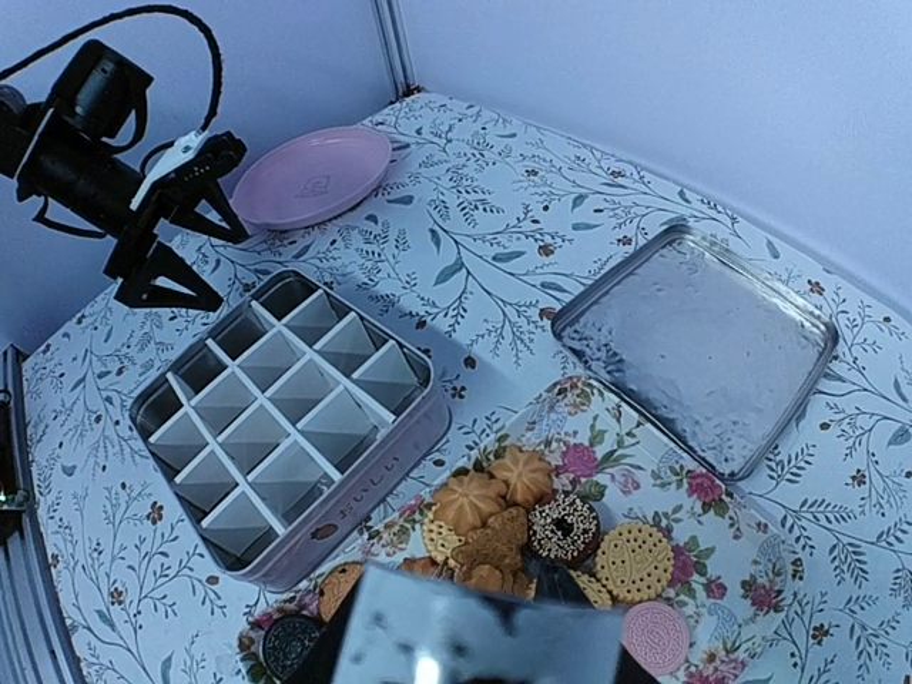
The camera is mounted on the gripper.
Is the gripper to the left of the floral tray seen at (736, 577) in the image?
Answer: Yes
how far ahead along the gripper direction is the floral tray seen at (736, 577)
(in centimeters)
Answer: 8.7
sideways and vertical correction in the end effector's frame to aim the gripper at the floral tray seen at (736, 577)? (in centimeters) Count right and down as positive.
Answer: [16.5, 14.0]
